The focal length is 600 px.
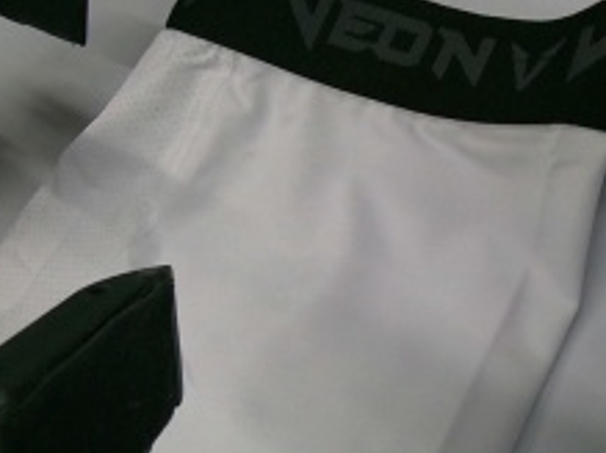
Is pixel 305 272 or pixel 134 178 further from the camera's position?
pixel 134 178

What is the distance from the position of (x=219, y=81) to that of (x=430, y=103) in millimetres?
70

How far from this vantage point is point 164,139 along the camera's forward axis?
210 mm

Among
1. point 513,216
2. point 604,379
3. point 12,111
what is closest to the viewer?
point 604,379

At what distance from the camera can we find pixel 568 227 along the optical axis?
14.1 cm

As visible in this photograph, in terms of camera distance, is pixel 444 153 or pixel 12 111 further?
pixel 12 111

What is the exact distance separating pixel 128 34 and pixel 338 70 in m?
0.164

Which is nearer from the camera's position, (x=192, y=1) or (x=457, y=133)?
(x=457, y=133)

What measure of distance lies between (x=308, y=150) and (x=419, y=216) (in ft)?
0.136

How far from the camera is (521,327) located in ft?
0.460

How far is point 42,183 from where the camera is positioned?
265 mm

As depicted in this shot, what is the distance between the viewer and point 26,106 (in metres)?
0.307

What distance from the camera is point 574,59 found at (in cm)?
14.4

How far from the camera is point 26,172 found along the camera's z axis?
0.899 ft

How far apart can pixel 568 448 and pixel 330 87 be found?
0.390 ft

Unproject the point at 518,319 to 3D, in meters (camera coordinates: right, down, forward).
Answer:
(0.053, 0.023, 0.142)

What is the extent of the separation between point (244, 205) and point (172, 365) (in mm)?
121

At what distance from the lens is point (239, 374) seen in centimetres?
17.1

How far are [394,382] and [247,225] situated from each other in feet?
0.249

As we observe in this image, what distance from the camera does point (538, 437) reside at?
126mm

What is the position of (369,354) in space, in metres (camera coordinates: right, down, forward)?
(0.018, 0.033, 0.155)

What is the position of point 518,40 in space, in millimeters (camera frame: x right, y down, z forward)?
(61, -53, 164)

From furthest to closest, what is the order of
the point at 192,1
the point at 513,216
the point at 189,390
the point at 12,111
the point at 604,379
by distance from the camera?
the point at 12,111
the point at 192,1
the point at 189,390
the point at 513,216
the point at 604,379
